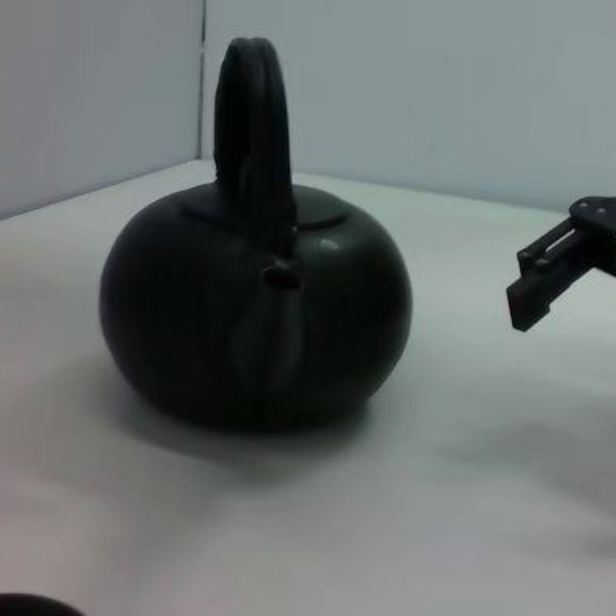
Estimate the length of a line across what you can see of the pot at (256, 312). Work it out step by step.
True span ≈ 11.8 cm
Edge pixels: (165, 197), (407, 340)
Apparent span = √((407 - 165)² + (340 - 197)²) = 281 px
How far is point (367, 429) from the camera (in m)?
0.407
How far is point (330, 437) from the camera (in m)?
0.398
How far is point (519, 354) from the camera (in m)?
0.499
